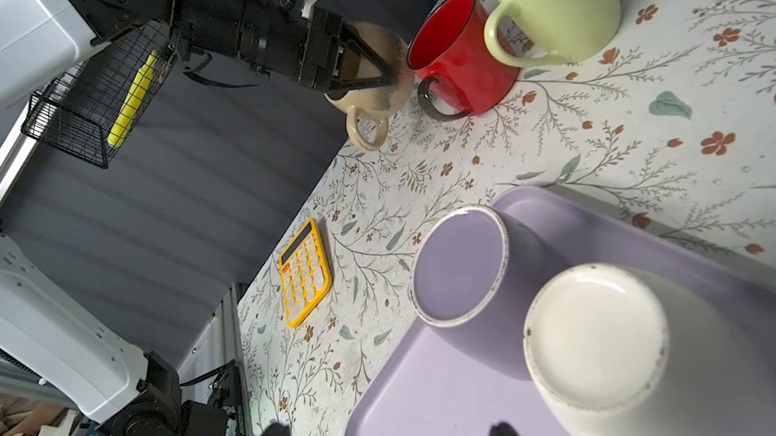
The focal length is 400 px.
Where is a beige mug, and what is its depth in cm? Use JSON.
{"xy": [372, 104], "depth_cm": 45.0}
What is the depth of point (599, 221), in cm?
27.0
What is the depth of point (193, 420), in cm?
47.9
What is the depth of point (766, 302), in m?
0.193
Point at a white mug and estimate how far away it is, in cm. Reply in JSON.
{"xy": [663, 391], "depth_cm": 12.7}
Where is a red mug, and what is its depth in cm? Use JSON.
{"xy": [452, 62], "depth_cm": 37.7}
